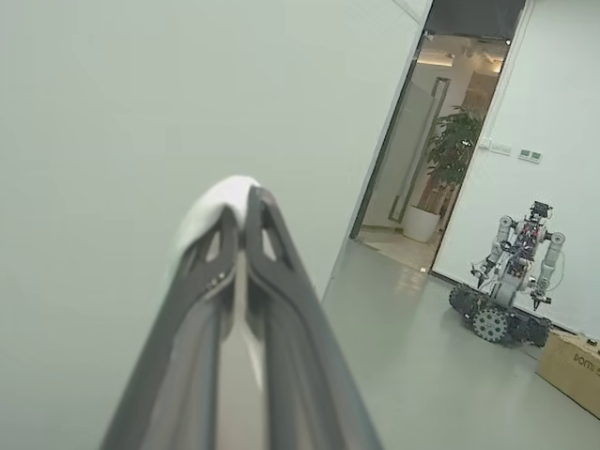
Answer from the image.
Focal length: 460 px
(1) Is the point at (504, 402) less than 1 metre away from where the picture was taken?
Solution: no
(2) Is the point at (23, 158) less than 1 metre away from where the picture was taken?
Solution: yes
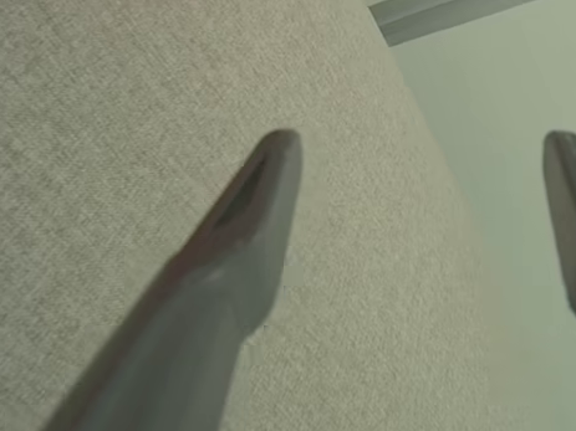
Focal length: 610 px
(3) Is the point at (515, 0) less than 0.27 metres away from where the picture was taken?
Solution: no
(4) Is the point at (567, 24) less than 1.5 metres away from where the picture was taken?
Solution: yes
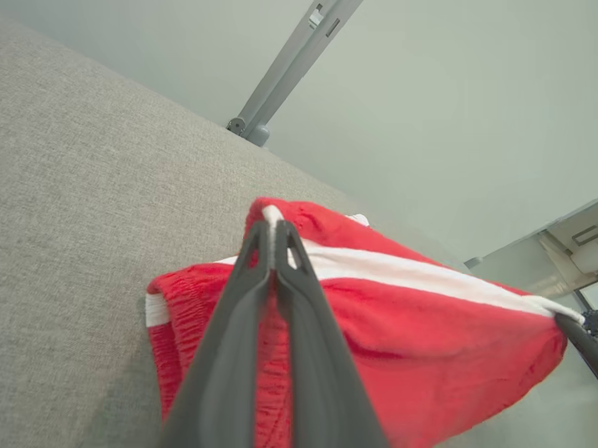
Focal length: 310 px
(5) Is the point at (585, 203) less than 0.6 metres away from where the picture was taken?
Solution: no
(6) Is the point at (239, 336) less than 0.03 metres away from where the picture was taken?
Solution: no
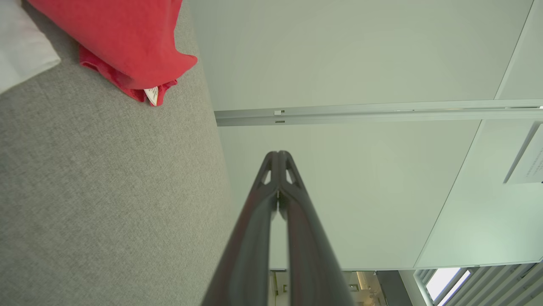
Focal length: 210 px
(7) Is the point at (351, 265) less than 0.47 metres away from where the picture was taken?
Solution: no
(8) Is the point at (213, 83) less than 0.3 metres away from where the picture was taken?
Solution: no
